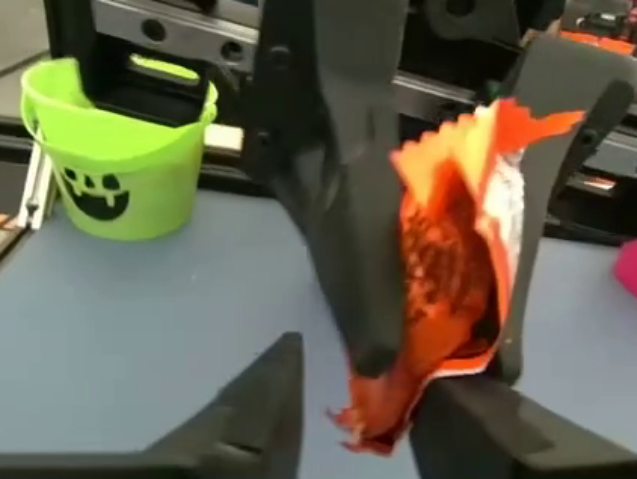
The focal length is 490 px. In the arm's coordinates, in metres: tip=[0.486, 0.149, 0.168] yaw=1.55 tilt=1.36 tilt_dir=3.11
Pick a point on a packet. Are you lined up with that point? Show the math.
Packet: at (462, 204)
Going straight down, the gripper lands at: (356, 349)
Offset right in the image ~ 0.013 m
Offset up in the image ~ -0.003 m
Image right, in the arm's axes = (cos(yaw), sin(yaw)) = (cos(1.55), sin(1.55)) = (0.021, 1.000)
Image up, in the arm's axes = (-sin(yaw), cos(yaw)) = (-1.000, 0.021)
Move = offset right * image right + offset up * image up = 0.013 * (0.021, 1.000) + (-0.003) * (-1.000, 0.021) = (0.003, 0.013) m
Goal = tip + move = (0.486, 0.149) + (0.003, 0.013) = (0.489, 0.162) m
Length of the move = sqrt(0.003**2 + 0.013**2) = 0.013 m
Lined up (within 0.02 m)? 0.013 < 0.02, so yes
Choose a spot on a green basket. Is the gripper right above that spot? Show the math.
Green basket: at (127, 160)
Going straight down, the gripper lands at: (356, 349)
Offset right in the image ~ -0.139 m
Offset up in the image ~ 0.259 m
Image right, in the arm's axes = (cos(yaw), sin(yaw)) = (cos(1.55), sin(1.55)) = (0.021, 1.000)
Image up, in the arm's axes = (-sin(yaw), cos(yaw)) = (-1.000, 0.021)
Move = offset right * image right + offset up * image up = -0.139 * (0.021, 1.000) + 0.259 * (-1.000, 0.021) = (-0.262, -0.134) m
Goal = tip + move = (0.486, 0.149) + (-0.262, -0.134) = (0.224, 0.015) m
Length of the move = sqrt((-0.262)**2 + (-0.134)**2) = 0.294 m
Lined up (within 0.02 m)? 0.294 >= 0.02, so no
